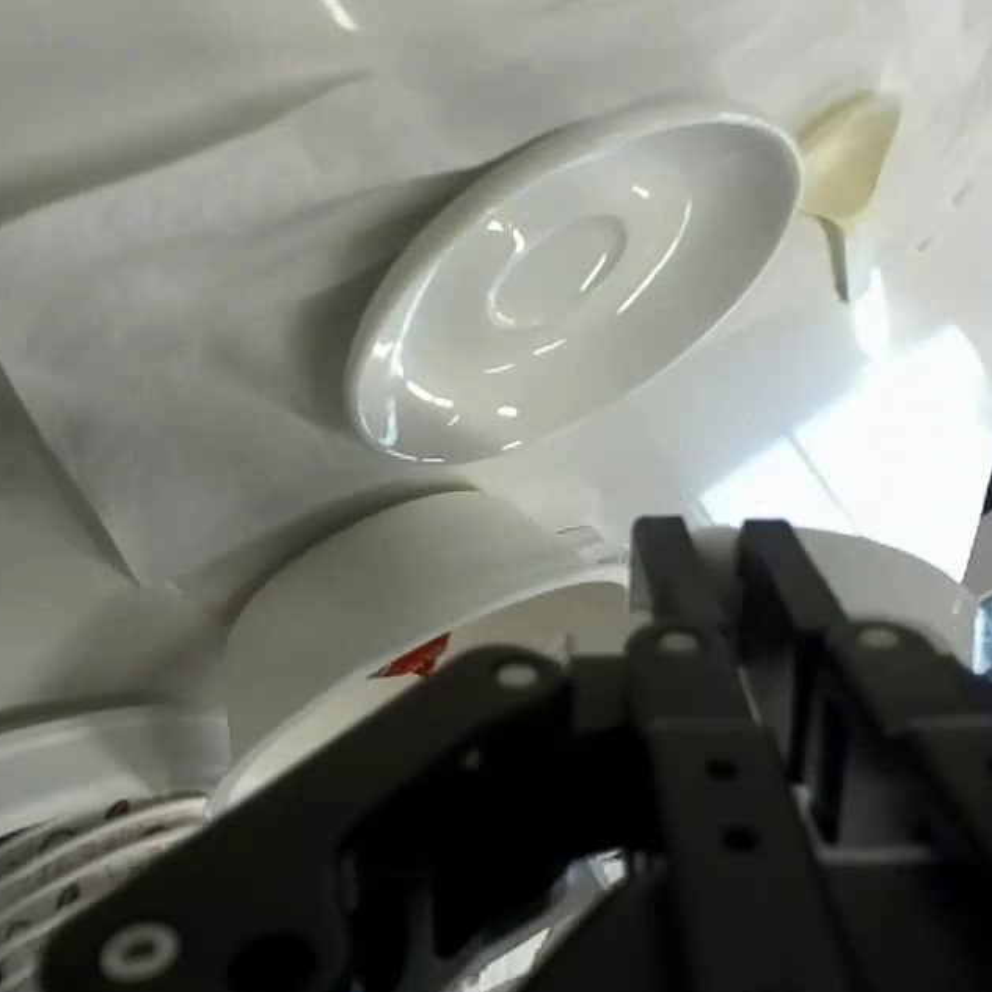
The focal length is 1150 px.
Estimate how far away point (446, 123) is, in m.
0.215
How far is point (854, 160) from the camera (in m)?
0.298
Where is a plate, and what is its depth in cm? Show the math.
Pixel: (562, 283)
Edge pixels: (364, 435), (766, 122)
Apparent size = sqrt((766 - 364)^2 + (435 - 122)^2) = 509 px
Physical size ≈ 11.4 cm
Distance = focal length * physical size / apparent size = 1150 * 11.4 / 509 = 25.8 cm
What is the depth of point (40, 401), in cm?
22.3
